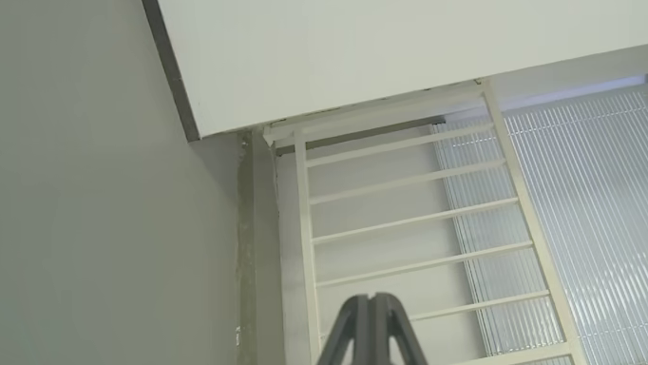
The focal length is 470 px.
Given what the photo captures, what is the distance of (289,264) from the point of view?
159.1 centimetres

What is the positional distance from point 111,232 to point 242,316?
54.0 cm

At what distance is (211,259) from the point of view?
1.379m

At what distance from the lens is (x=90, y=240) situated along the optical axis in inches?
36.87

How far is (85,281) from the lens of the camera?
34.95 inches

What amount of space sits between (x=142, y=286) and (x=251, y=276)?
0.461m

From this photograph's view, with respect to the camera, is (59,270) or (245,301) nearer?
(59,270)

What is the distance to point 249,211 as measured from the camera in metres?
1.582

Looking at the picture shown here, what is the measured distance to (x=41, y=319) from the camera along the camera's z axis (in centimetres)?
76.8

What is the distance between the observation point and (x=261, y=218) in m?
1.610

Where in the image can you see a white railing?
(373, 118)

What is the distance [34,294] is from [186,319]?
1.440 feet

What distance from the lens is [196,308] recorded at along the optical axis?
4.004ft

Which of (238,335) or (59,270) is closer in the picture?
(59,270)

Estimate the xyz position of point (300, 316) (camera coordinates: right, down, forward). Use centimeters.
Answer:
(-7.6, 43.4, 147.7)

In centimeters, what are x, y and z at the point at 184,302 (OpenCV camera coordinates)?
(-34.4, 30.1, 117.6)

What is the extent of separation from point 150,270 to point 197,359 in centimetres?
26.2
